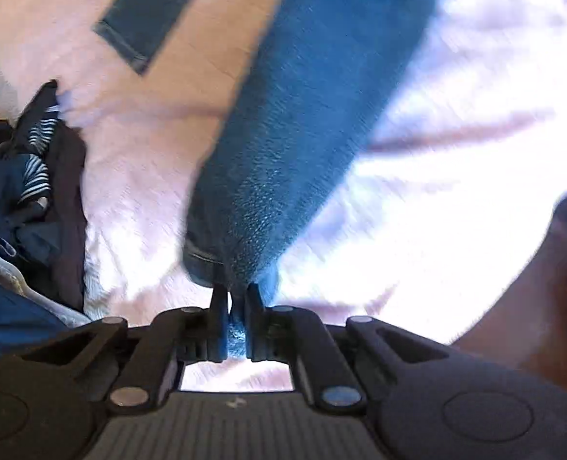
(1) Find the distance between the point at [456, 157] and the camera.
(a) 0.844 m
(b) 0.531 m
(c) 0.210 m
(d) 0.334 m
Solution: (c) 0.210 m
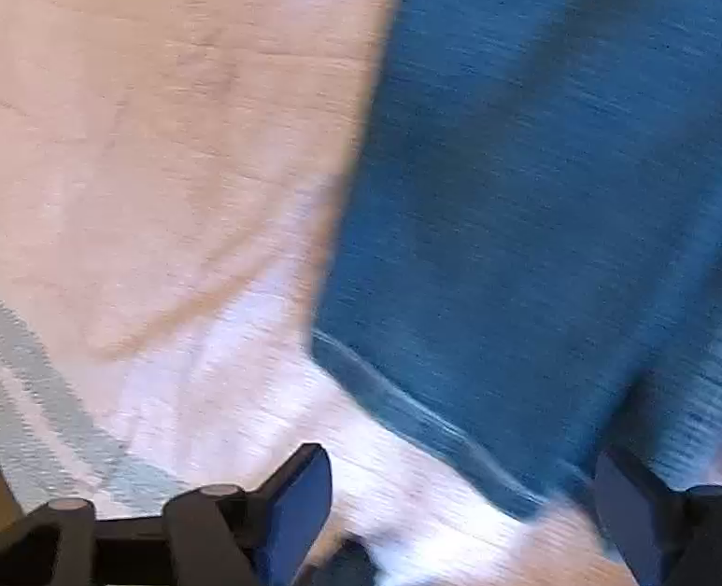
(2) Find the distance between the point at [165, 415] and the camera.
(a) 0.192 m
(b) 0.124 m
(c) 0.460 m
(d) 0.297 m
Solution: (c) 0.460 m
